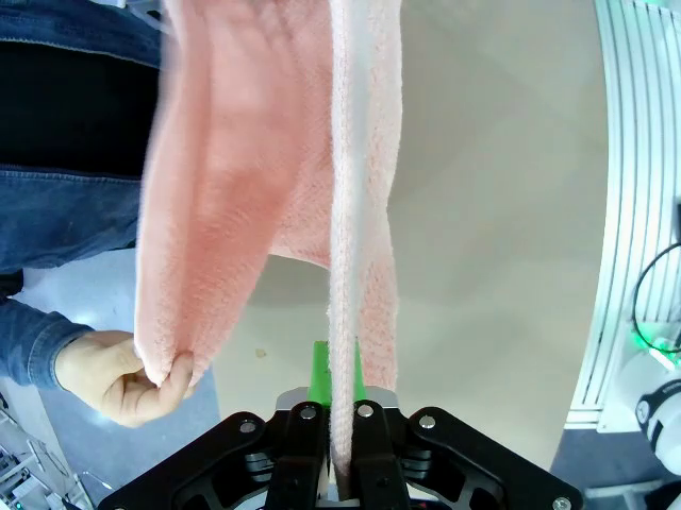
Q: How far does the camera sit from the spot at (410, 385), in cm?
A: 54.9 centimetres
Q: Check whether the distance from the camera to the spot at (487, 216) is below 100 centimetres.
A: yes
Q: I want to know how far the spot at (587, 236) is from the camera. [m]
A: 0.434 metres
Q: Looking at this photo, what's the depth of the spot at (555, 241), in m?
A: 0.448 metres
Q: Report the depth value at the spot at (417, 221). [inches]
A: 19.5 inches
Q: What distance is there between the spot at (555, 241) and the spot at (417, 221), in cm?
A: 18.8 centimetres
